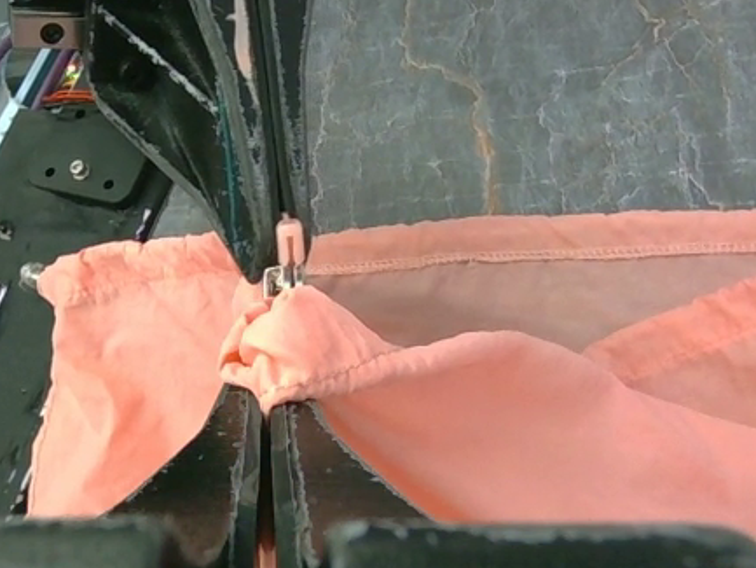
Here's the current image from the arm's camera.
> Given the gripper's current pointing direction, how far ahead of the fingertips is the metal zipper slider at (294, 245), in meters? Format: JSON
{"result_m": 0.026}
